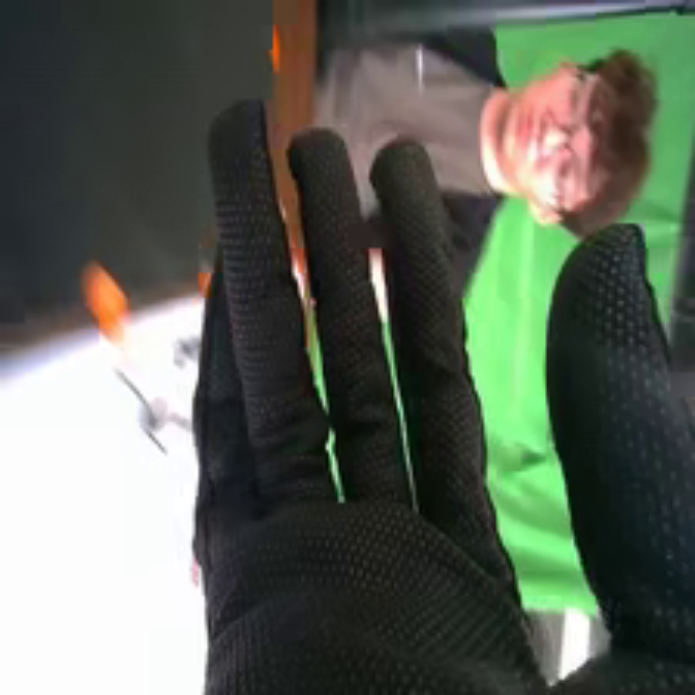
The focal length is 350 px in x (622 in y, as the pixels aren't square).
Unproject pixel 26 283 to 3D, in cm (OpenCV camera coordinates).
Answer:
(-13.2, -1.4, 14.1)

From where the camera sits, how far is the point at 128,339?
191 millimetres

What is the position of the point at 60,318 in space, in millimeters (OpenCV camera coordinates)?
(-130, -7, 155)

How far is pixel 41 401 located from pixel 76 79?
0.269ft

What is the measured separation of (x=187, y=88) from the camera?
226 mm

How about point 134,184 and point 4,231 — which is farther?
point 134,184

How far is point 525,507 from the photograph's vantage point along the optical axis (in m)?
1.723

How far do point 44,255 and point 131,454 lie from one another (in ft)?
0.247

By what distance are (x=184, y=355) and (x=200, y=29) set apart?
124mm

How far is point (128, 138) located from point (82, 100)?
0.085 feet

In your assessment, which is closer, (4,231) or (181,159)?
(4,231)

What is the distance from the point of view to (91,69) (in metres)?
0.163

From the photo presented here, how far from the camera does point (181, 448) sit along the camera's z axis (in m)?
0.237

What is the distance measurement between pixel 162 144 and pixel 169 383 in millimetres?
83

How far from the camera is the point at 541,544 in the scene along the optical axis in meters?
1.716

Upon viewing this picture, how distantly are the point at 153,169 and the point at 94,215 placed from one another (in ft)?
0.135

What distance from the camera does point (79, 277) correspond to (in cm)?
16.2

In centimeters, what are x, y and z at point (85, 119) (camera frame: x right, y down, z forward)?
(-12.3, -5.9, 16.1)

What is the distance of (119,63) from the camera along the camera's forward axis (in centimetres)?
17.6

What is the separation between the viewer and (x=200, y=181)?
24.3cm

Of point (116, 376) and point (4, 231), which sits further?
point (116, 376)
